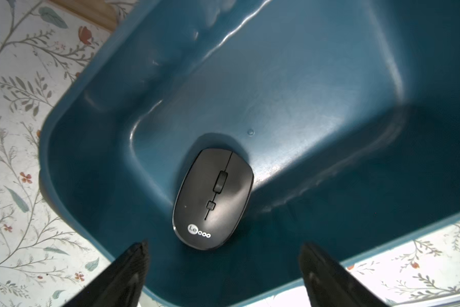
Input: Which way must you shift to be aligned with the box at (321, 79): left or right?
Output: right
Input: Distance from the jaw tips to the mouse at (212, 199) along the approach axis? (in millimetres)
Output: 44 mm
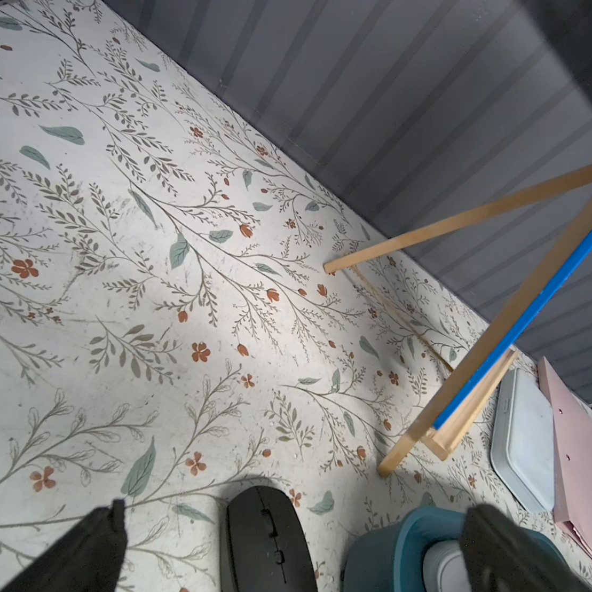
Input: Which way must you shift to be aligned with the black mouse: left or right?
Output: left
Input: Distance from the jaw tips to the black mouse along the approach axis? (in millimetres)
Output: 72 mm
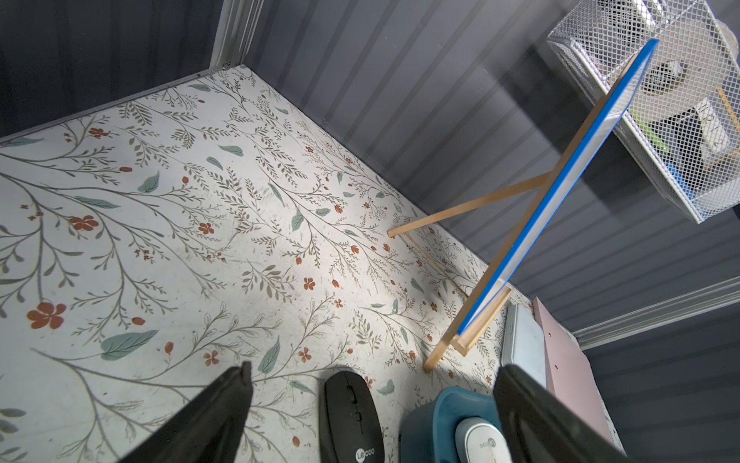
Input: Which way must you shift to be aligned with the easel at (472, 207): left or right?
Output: right
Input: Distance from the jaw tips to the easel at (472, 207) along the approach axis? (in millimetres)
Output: 301 mm
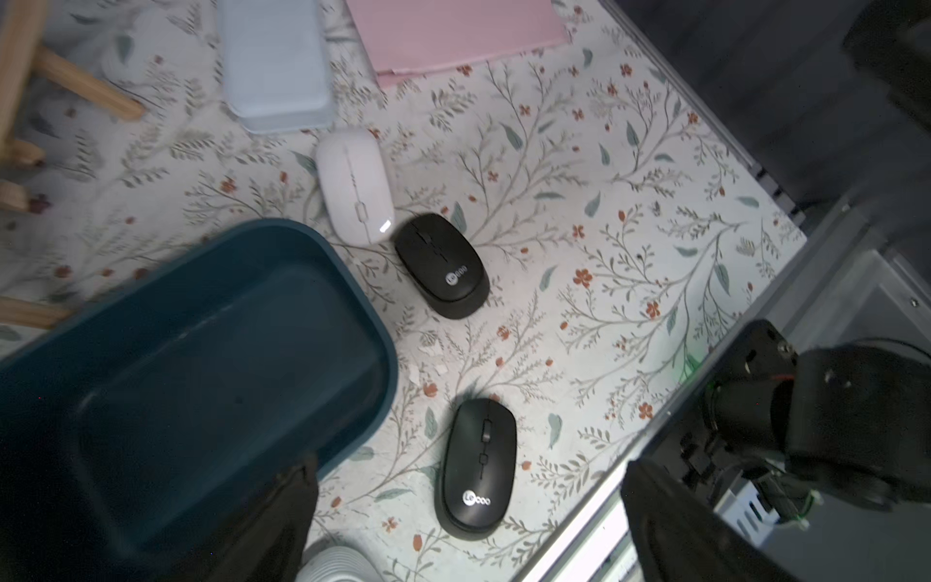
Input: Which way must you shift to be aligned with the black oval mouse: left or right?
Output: right
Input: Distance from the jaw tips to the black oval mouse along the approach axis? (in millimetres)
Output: 108 mm
